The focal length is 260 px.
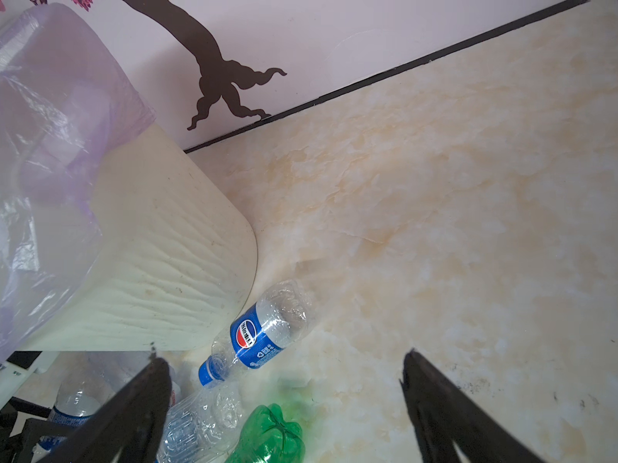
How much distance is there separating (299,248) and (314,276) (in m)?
0.047

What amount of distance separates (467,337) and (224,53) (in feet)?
1.710

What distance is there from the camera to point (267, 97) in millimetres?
506

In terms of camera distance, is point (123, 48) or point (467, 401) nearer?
point (467, 401)

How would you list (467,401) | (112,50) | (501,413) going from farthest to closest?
(112,50), (501,413), (467,401)

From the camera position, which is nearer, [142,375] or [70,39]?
[142,375]

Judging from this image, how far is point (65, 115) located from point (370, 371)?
31.8 cm

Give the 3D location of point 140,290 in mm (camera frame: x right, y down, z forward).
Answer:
(-148, 48, 216)

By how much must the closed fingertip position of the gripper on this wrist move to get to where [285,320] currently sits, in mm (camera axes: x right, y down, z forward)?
(-16, 39, 175)

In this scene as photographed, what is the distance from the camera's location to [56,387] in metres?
0.426

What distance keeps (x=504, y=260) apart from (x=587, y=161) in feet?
0.420

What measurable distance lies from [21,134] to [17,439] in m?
0.353

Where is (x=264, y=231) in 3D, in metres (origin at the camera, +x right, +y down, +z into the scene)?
(-0.071, -0.001, 0.399)

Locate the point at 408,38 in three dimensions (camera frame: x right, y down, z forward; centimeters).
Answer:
(16.1, -29.7, 43.0)

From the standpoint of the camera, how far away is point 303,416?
28.5cm

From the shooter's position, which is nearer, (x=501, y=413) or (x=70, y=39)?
(x=70, y=39)

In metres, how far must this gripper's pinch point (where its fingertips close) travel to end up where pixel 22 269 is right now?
0.152

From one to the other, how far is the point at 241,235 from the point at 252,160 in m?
0.180

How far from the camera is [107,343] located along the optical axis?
23.4 cm

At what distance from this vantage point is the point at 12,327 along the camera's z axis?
0.466ft

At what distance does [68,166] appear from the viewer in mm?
138

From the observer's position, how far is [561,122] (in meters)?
0.311

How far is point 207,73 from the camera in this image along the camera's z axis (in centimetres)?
46.5

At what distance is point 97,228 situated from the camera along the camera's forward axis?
15.3 centimetres

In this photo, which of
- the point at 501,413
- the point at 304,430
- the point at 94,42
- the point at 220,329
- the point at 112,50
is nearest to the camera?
the point at 94,42

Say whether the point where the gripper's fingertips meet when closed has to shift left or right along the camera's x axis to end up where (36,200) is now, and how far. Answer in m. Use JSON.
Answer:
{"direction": "left", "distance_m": 0.135}

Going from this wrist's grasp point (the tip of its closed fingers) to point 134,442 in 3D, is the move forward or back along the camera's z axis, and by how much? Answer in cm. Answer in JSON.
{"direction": "back", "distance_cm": 2.0}
